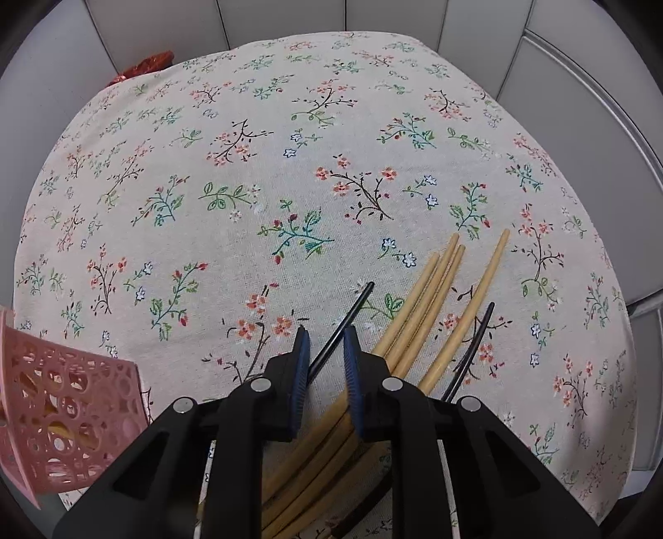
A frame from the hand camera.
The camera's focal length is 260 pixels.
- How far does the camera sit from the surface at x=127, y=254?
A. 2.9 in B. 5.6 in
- B
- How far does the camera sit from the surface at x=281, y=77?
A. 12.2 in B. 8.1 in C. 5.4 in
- B
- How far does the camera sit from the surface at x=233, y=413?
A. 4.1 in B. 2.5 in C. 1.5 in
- B
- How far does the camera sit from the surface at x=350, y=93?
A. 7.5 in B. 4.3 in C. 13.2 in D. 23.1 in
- A
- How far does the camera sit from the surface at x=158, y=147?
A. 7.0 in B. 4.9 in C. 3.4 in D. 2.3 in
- A
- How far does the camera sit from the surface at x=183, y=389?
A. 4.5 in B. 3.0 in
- A
